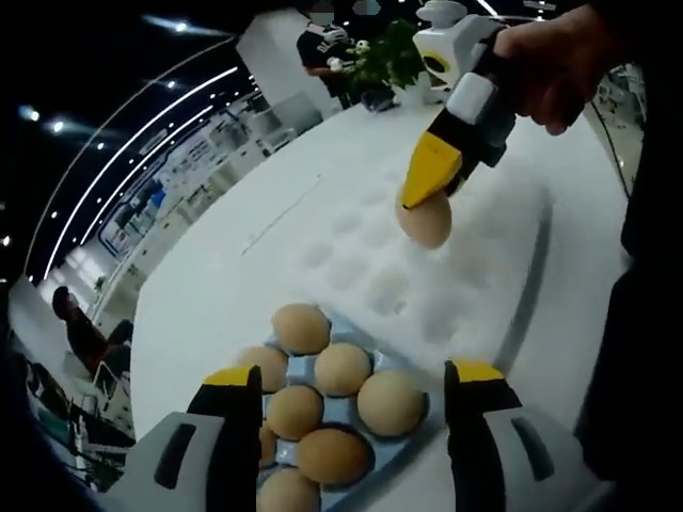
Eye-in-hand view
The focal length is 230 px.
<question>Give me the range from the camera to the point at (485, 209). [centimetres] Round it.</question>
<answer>19cm</answer>
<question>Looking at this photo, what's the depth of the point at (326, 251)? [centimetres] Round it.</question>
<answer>25cm</answer>
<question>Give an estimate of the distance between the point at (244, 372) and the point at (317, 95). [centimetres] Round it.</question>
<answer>312cm</answer>
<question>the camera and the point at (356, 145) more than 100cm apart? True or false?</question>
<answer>false</answer>
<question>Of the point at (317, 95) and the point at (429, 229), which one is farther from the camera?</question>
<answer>the point at (317, 95)</answer>
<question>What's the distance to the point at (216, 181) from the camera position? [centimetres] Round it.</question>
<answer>237cm</answer>
